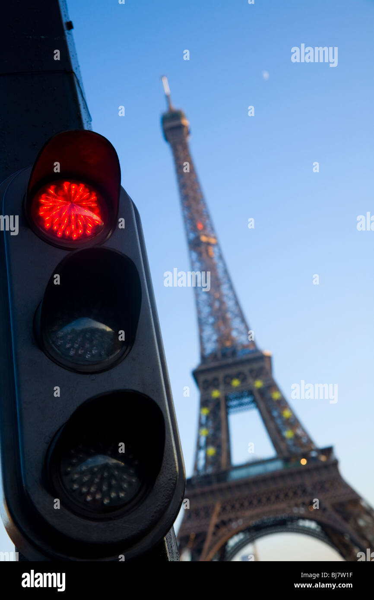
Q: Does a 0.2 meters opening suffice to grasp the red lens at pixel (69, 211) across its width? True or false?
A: true
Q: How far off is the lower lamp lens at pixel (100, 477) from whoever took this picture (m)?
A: approx. 1.015 meters
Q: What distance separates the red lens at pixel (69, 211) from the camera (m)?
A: approx. 1.191 meters
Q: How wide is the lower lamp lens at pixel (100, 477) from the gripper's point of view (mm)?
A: approx. 97 millimeters
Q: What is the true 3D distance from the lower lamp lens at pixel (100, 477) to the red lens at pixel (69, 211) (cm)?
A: approx. 37.8 centimeters
